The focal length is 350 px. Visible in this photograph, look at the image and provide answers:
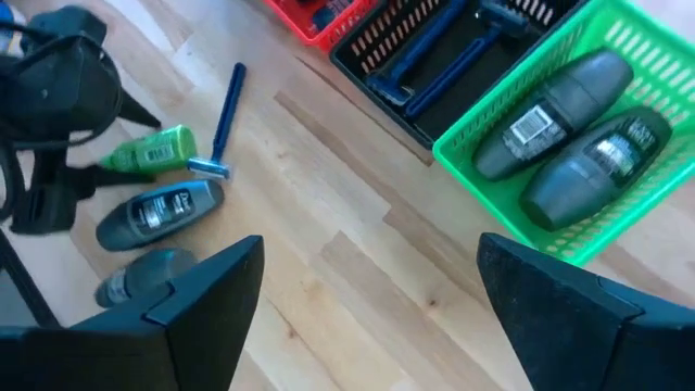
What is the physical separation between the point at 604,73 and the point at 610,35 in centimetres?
3.4

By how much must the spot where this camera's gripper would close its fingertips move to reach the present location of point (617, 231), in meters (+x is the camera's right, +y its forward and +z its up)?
(0.145, 0.091, -0.003)

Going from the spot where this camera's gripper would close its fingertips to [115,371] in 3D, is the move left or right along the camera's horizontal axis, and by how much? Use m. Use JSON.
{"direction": "left", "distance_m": 0.041}

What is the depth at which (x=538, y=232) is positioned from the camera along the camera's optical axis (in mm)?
257

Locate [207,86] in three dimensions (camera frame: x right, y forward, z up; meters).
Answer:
(-0.141, 0.358, 0.110)

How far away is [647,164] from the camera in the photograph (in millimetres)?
228

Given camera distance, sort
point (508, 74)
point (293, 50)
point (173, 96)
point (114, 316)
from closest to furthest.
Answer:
1. point (114, 316)
2. point (508, 74)
3. point (293, 50)
4. point (173, 96)

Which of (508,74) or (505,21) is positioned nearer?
(508,74)

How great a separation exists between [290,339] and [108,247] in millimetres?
183

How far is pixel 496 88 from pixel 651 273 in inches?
6.59

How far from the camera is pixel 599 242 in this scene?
20.2 centimetres

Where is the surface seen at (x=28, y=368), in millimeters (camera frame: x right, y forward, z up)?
(-31, 35, -17)

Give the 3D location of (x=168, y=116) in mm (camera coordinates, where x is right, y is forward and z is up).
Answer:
(-184, 365, 80)

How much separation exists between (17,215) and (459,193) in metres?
0.330

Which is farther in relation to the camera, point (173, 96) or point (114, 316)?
point (173, 96)

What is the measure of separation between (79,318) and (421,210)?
0.358 metres

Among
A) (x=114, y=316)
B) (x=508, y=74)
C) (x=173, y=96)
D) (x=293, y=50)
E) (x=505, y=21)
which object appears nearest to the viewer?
(x=114, y=316)

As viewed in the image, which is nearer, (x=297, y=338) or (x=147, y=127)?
(x=297, y=338)

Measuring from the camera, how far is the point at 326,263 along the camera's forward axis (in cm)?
30.0

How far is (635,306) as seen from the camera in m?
0.063

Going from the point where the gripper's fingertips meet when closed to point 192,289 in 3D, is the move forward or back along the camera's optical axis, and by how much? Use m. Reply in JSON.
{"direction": "back", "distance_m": 0.039}

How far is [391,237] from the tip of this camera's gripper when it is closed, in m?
0.183

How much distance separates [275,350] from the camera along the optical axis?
300mm

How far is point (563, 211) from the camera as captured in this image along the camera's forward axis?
223mm

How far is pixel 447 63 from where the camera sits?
0.296 meters

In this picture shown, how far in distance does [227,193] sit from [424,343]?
0.217m

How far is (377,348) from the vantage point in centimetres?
28.0
